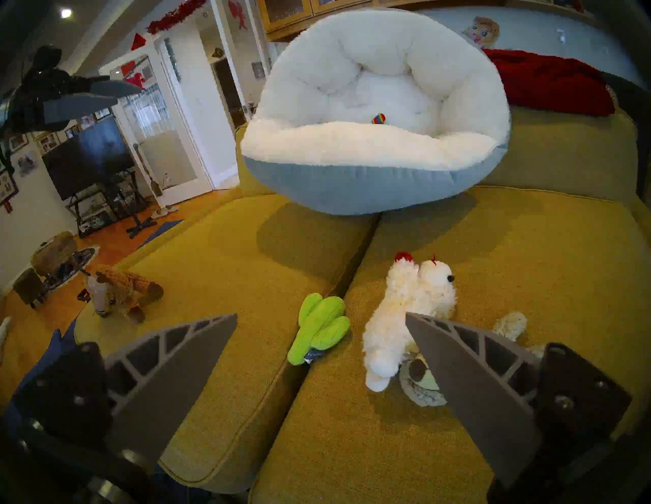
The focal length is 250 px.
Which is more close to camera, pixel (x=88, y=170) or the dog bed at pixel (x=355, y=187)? The dog bed at pixel (x=355, y=187).
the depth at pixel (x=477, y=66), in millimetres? 361 mm.
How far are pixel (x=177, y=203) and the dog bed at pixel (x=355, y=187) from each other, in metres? 3.735 m.
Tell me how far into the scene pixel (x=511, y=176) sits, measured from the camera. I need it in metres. 0.515 m.
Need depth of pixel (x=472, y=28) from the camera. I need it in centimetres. 131.8 cm.
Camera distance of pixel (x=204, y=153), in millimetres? 3208 mm.
